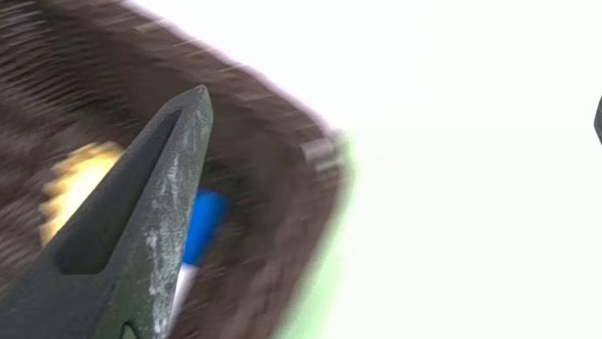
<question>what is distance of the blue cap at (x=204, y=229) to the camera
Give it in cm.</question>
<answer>29.8 cm</answer>
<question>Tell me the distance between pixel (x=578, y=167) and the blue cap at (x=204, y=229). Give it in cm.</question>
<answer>21.2 cm</answer>
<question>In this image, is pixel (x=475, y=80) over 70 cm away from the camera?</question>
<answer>Nope</answer>
